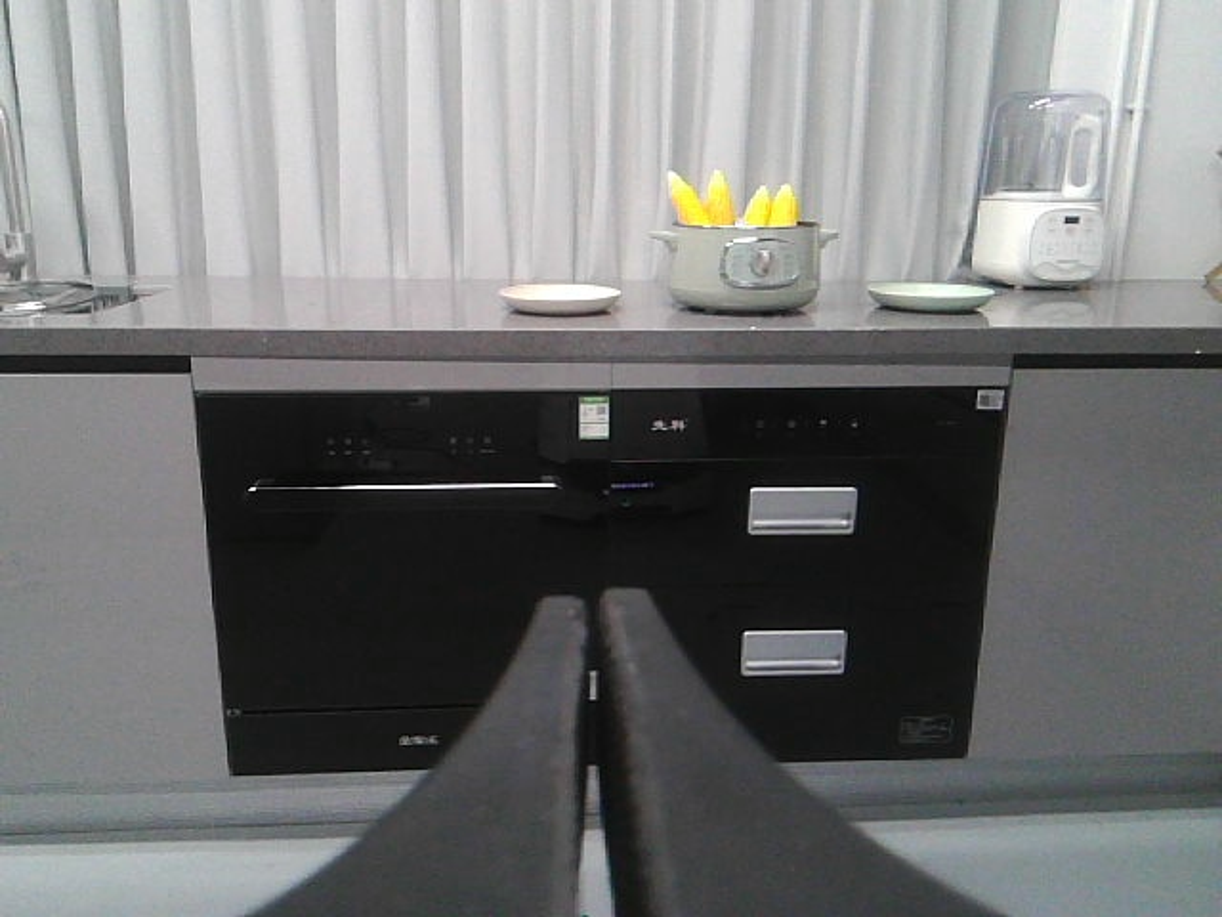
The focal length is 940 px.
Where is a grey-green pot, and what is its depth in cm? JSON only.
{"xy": [743, 268], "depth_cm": 139.6}
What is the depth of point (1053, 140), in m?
1.79
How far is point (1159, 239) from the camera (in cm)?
196.0
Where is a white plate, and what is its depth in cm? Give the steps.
Position in the image: (558, 298)
Edges: (501, 299), (619, 299)
Size in pixels = 619 - 501 = 118 px
Real size ~ 18.2 cm
Depth = focal length * real size / size in pixels = 940 * 18.2 / 118 = 145.0 cm
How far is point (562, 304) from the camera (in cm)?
141.4
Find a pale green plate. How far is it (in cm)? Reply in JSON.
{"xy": [930, 295], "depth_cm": 147.8}
